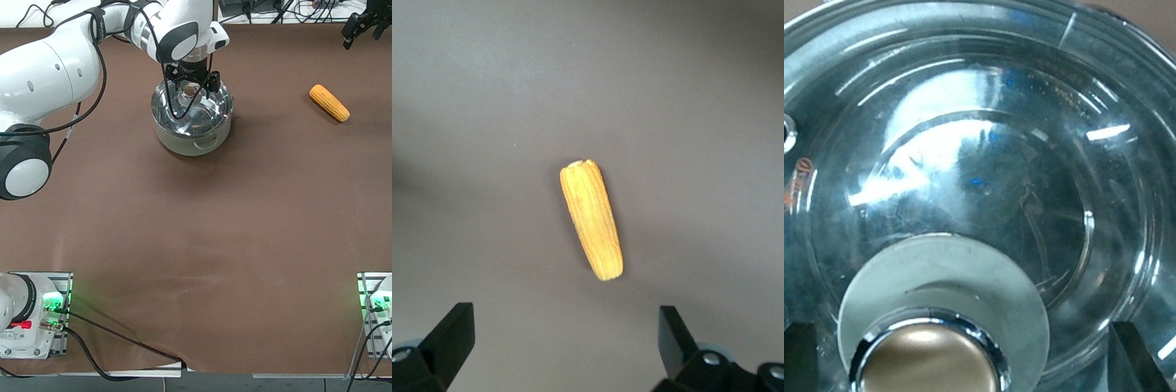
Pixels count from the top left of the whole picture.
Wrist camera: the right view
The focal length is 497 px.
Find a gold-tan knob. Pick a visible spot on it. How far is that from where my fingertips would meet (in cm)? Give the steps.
Where the fingertips would meet: at (963, 333), depth ≈ 16.4 cm
Gold-tan knob: at (929, 382), depth ≈ 13.3 cm
Ahead = object depth − fingertip depth = 13.3 − 16.4 = -3.1 cm
Right of the fingertips ≈ -0.8 cm
Down from the fingertips ≈ 0.2 cm
Distance = √(ahead² + right² + down²) = √((-3.1)² + (-0.8)² + 0.2²) = 3.2 cm
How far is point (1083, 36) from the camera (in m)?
0.171
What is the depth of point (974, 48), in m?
0.182
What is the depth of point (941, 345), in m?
0.133
